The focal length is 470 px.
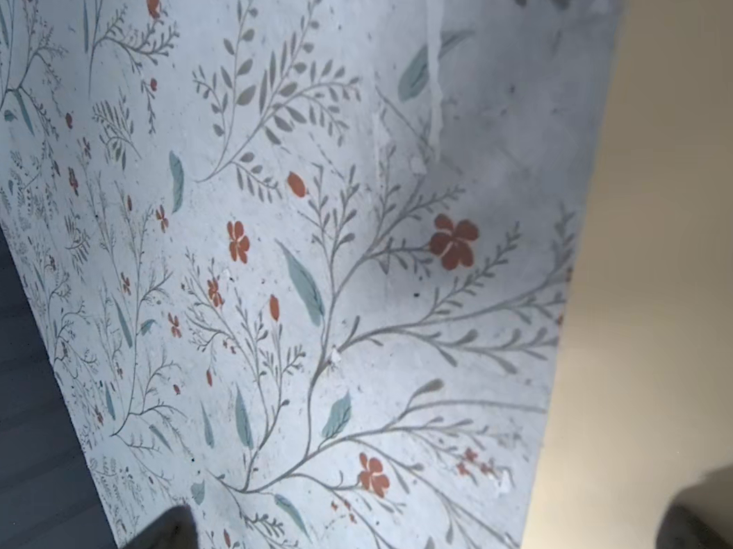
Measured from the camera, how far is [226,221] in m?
0.19

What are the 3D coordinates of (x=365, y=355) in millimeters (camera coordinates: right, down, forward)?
(0, 24, 149)

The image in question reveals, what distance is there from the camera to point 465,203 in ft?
0.35

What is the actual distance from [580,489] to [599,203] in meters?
0.06

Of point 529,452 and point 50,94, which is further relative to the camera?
point 50,94

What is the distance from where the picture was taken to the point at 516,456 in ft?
0.37

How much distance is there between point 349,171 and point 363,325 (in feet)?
0.14

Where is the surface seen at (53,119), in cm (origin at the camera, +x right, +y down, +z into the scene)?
(-19.5, -9.3, 32.5)

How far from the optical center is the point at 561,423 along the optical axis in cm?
10.2

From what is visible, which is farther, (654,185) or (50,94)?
(50,94)

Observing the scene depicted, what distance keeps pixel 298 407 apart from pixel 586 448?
116 millimetres

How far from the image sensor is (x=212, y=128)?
0.18m

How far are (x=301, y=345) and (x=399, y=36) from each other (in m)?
0.10

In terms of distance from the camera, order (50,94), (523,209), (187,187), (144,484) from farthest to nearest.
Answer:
(144,484)
(50,94)
(187,187)
(523,209)

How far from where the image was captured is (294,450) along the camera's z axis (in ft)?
0.65

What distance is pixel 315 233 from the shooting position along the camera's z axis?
0.501 feet

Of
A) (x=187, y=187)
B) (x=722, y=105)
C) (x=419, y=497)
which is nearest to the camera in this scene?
(x=722, y=105)

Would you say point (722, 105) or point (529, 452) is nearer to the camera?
point (722, 105)

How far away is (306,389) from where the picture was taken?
0.18m

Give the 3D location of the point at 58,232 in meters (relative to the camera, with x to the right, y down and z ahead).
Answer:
(-0.228, -0.030, 0.388)

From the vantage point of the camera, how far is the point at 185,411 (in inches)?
11.06

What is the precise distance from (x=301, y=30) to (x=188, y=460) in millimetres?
248

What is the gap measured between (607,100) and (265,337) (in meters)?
0.15
